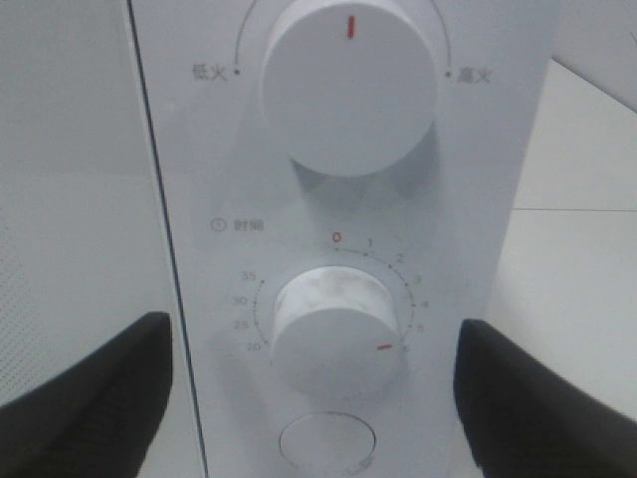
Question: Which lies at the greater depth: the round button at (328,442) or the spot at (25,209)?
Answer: I think the round button at (328,442).

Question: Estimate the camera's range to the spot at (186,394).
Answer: That's 165 millimeters.

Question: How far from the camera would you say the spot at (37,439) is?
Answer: The camera is 65 millimeters from the spot at (37,439).

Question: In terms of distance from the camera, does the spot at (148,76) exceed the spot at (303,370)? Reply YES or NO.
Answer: NO.

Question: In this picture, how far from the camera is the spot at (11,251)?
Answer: That's 133 millimeters.

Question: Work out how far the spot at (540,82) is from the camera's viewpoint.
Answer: Estimated at 115 millimeters.

